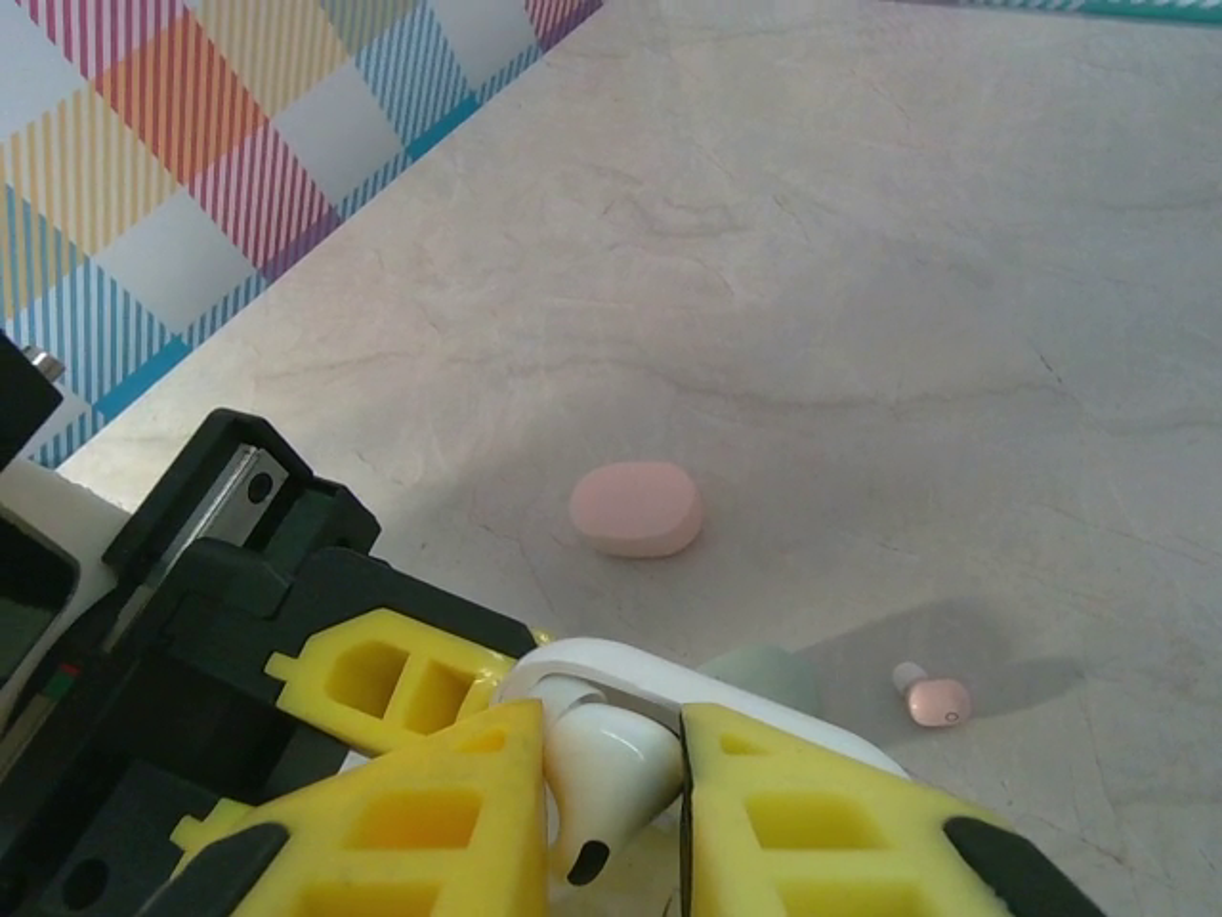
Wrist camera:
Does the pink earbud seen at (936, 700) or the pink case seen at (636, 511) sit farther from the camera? pink case
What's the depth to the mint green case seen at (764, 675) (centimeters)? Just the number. 27.3
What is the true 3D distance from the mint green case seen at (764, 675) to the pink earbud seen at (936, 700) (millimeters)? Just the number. 59
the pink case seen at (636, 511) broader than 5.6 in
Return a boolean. False
